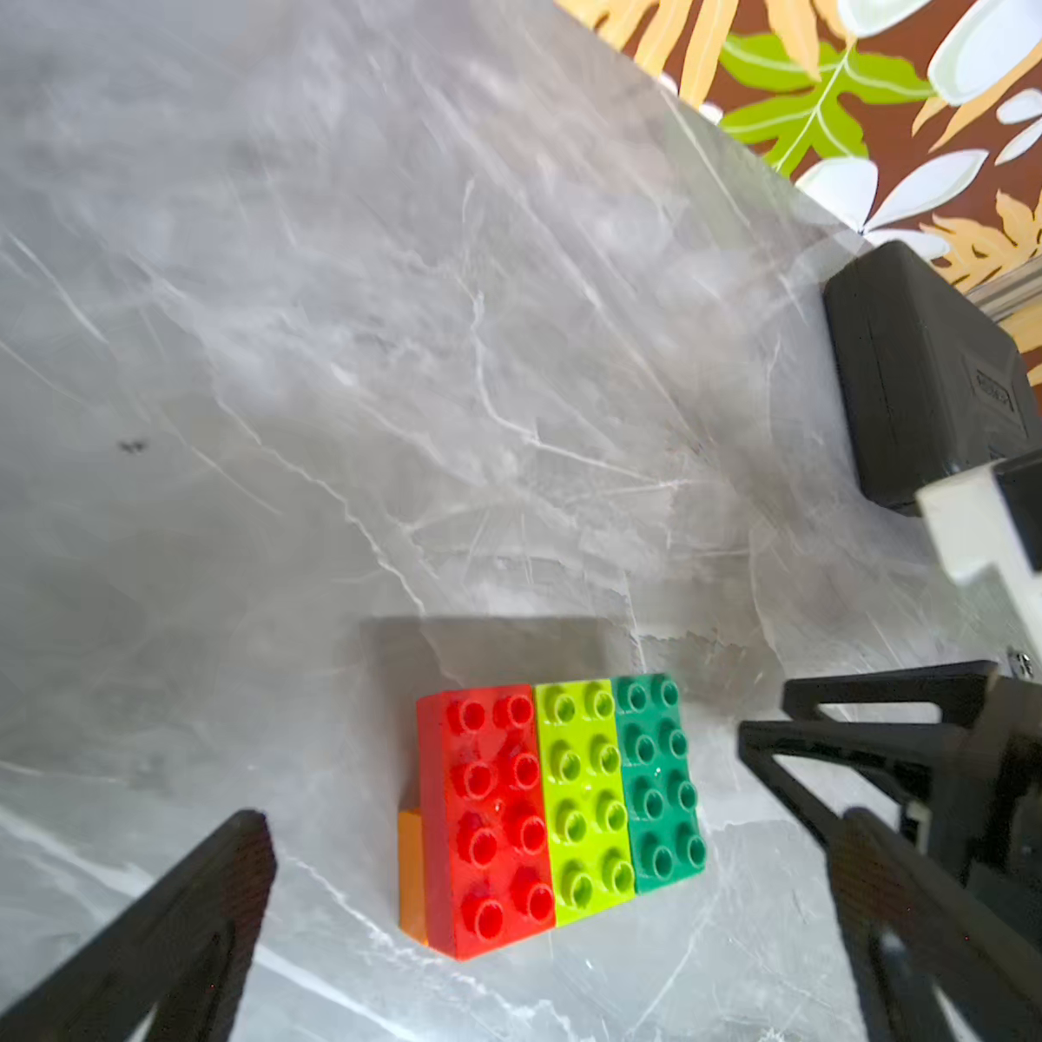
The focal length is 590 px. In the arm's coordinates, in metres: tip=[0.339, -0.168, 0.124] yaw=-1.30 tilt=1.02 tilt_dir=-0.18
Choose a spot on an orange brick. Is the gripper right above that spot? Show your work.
Orange brick: at (412, 866)
Where the gripper would land: (340, 818)
Gap right in the image ≈ 0.021 m
Gap up in the image ≈ -0.012 m
Image right, in the arm's axes = (cos(yaw), sin(yaw)) = (cos(-1.30), sin(-1.30)) = (0.267, -0.964)
Image up, in the arm's axes = (-sin(yaw), cos(yaw)) = (0.964, 0.267)
Move = gap right × image right + gap up × image up = 0.021 × (0.267, -0.964) + (-0.012) × (0.964, 0.267) = (-0.006, -0.023) m
Goal = tip + move = (0.339, -0.168) + (-0.006, -0.023) = (0.333, -0.191) m
Distance to move = √((-0.006)² + (-0.023)²) = 0.024 m
Lined up (within 0.02 m)? 0.024 ≥ 0.02, so no
